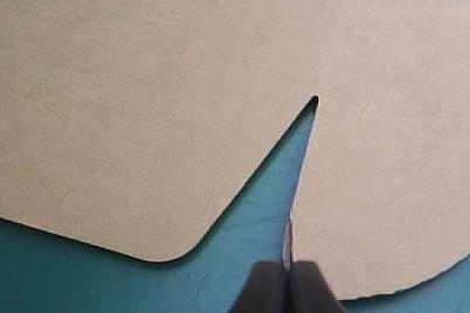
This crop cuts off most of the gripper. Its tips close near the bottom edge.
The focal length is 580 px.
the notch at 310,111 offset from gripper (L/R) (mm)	right by 13
